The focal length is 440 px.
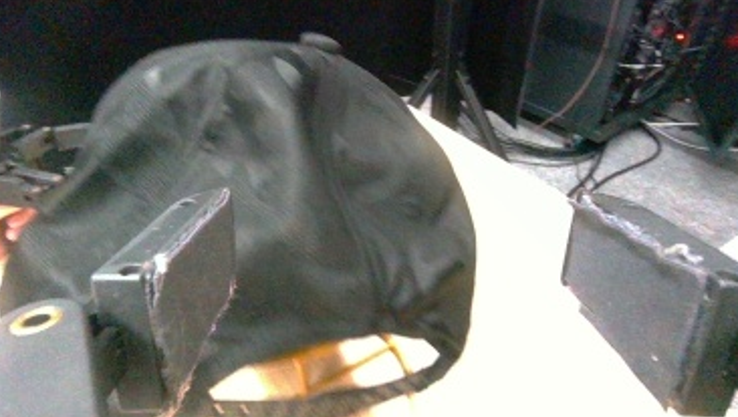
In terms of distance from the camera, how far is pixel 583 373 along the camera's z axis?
33.8 centimetres

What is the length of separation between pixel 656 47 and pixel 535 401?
1.744 meters

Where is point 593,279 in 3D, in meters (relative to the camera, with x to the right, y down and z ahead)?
(0.045, 0.014, 0.088)

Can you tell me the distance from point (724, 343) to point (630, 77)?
179.2cm

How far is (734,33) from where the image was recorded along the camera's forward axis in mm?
1470

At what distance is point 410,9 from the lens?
1469mm

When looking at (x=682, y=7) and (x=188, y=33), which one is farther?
(x=682, y=7)

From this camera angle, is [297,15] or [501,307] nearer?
[501,307]

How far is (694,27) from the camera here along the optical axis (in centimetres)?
162.6

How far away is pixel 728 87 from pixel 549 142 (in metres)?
0.564

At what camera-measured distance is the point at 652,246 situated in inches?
2.89

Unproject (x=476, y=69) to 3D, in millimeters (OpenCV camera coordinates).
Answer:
(391, -506, 1588)

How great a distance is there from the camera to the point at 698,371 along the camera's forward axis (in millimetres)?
68

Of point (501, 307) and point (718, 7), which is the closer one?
point (501, 307)

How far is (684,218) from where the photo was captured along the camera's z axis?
1388mm

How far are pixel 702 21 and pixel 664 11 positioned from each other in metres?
0.193

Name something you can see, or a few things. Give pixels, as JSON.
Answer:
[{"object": "cap", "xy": [281, 196]}]

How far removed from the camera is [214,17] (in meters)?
1.071
